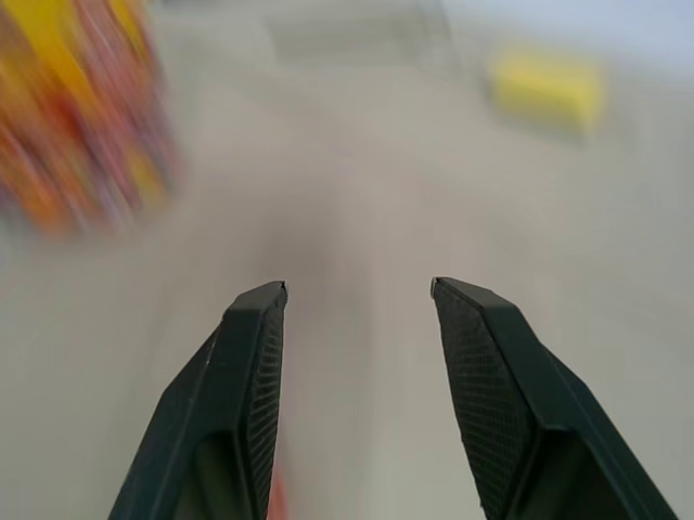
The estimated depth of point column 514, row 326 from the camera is 7.0 centimetres.
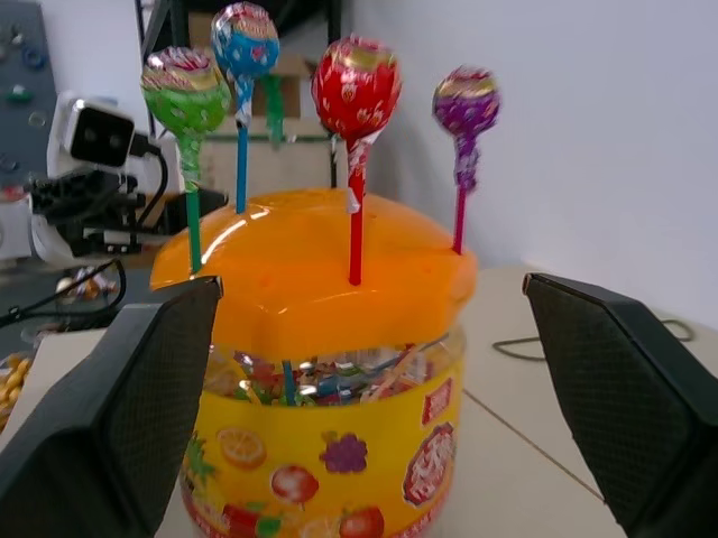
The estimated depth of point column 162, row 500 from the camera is 7.0 centimetres.
